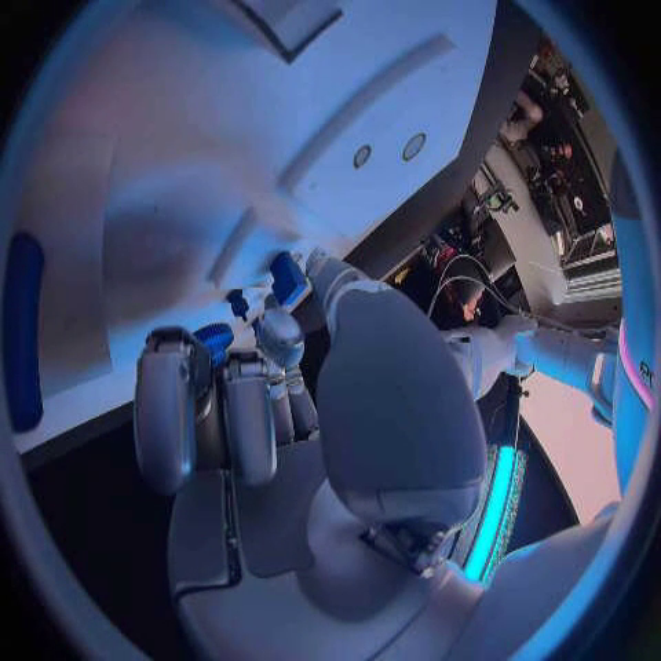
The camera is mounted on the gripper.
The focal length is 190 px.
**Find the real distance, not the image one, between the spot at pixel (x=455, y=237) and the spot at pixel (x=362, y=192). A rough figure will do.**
roughly 21 inches

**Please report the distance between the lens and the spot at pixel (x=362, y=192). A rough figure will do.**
5 inches.

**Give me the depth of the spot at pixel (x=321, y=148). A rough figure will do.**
I'd say 3 inches.

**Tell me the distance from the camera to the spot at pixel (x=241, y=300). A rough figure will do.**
5 inches.

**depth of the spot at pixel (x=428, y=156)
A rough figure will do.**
The depth is 5 inches.

